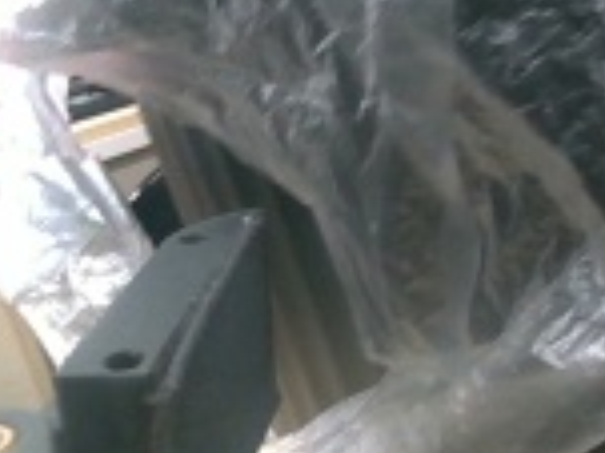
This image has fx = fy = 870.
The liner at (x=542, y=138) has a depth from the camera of 8.0 cm.
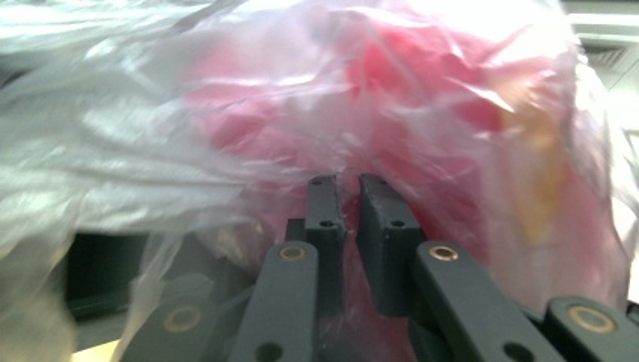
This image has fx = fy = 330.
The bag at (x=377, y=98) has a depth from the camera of 13.3 cm.
